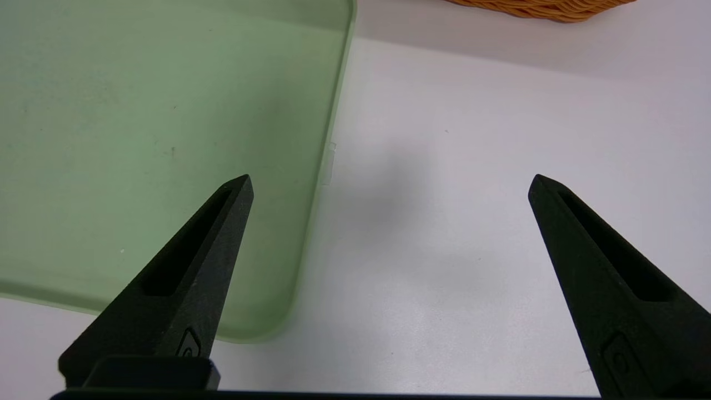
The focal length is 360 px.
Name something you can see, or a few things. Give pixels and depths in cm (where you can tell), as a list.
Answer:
- tray (139, 110): 25.6 cm
- orange basket (539, 7)

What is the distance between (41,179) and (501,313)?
0.327 metres

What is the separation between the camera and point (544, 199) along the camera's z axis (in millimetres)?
105

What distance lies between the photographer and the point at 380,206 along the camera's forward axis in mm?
248

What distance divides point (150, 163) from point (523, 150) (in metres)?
0.262

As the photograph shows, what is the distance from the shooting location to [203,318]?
0.077 m

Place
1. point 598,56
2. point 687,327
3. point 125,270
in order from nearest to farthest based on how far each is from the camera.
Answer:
point 687,327 < point 125,270 < point 598,56

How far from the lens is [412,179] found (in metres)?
0.251

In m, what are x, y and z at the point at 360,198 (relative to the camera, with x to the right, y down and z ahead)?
(0.001, -0.003, 0.249)

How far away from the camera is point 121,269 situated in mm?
239

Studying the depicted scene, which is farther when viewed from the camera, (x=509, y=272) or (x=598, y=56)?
(x=598, y=56)

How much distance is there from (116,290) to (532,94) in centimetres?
31.9

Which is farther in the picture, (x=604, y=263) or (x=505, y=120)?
(x=505, y=120)

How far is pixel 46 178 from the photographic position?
0.248 meters

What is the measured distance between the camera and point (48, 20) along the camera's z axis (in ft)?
0.872

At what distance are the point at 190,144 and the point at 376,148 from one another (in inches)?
5.15

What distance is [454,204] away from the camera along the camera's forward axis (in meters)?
0.249

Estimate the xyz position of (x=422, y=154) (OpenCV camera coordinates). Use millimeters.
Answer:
(45, -34, 254)
